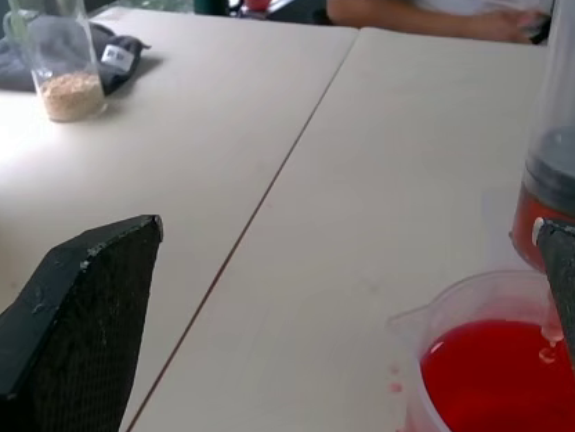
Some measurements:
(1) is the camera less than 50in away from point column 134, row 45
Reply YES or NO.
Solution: YES.
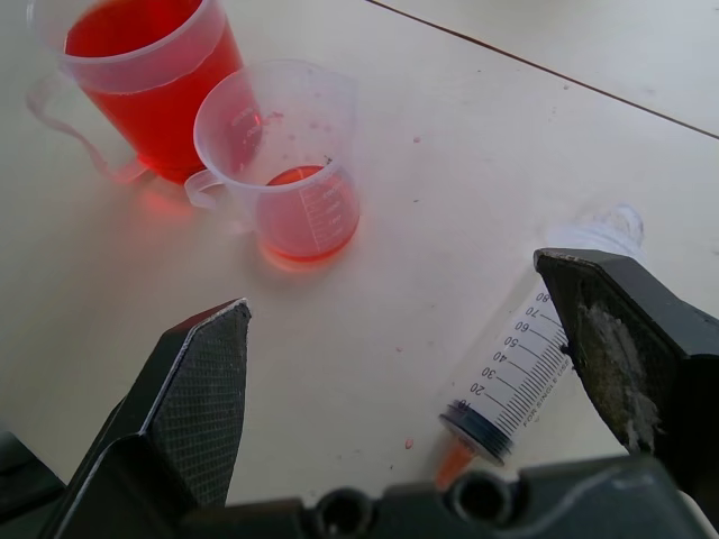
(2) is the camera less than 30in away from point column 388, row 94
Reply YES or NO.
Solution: YES.
